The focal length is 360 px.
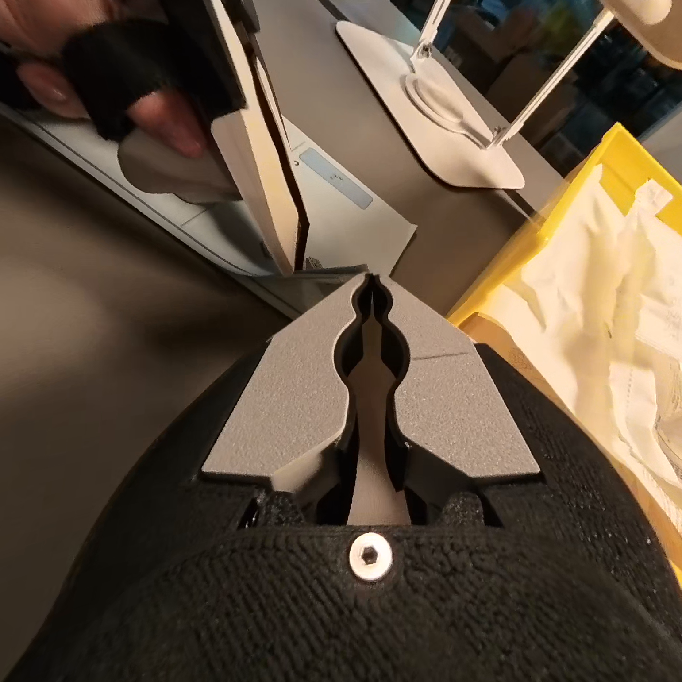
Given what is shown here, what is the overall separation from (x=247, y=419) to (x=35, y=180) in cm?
15.3

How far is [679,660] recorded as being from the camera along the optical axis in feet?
0.141

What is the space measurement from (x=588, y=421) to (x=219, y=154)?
18.5 centimetres

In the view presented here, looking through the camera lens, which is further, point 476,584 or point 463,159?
point 463,159

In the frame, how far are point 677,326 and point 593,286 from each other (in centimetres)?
4.0

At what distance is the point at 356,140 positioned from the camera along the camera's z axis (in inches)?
10.40

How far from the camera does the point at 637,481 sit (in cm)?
13.9

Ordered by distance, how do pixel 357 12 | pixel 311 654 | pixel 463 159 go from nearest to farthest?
pixel 311 654 → pixel 463 159 → pixel 357 12

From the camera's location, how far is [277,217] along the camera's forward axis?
142mm

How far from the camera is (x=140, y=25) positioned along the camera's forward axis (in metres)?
0.114

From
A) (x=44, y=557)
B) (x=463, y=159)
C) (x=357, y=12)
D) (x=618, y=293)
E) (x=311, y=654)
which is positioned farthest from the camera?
(x=357, y=12)

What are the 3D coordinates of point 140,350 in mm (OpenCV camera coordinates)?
(-74, 2, 144)

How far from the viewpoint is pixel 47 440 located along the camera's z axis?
0.403 feet

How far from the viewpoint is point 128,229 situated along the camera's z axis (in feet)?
0.528

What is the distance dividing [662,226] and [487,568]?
0.236m

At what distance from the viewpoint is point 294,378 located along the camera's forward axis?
88 millimetres

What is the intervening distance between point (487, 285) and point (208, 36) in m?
0.122

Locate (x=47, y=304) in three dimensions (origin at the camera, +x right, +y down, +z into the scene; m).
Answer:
(-0.103, -0.014, 0.137)

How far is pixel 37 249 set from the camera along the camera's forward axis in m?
0.143

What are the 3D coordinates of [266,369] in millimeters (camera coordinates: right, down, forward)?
(-17, 6, 91)

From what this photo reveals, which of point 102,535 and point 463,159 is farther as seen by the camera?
point 463,159
